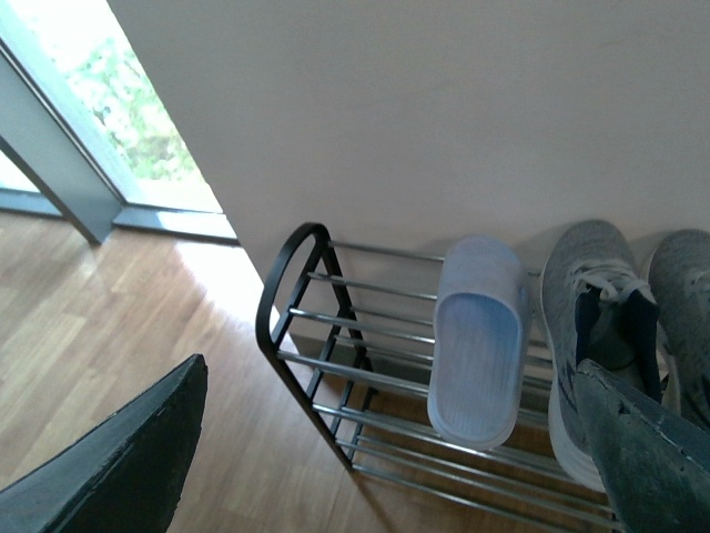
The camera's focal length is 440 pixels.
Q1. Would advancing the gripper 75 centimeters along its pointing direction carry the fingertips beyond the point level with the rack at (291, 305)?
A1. yes

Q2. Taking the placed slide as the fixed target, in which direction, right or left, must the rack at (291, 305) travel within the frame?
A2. right

